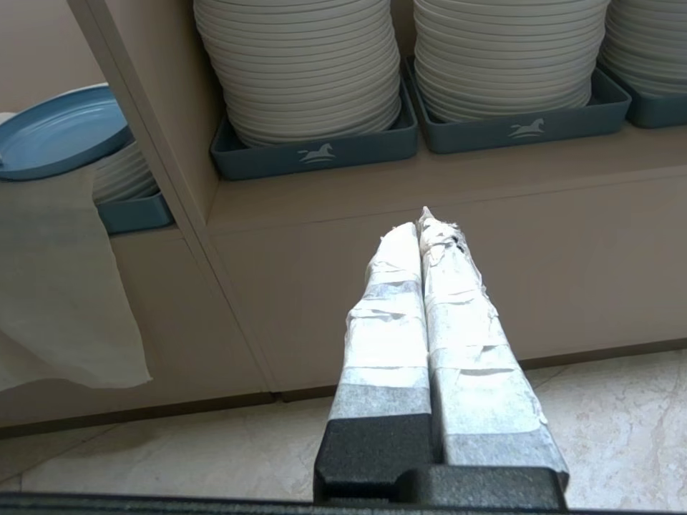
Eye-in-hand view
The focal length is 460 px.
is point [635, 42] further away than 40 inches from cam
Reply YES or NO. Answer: NO
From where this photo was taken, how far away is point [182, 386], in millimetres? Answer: 745 millimetres
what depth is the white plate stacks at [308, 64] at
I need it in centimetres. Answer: 51.0 centimetres
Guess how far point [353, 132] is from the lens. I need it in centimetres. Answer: 57.0 centimetres
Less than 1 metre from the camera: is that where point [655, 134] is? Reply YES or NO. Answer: YES
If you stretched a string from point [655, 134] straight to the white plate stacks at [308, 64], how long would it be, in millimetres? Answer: 432 millimetres
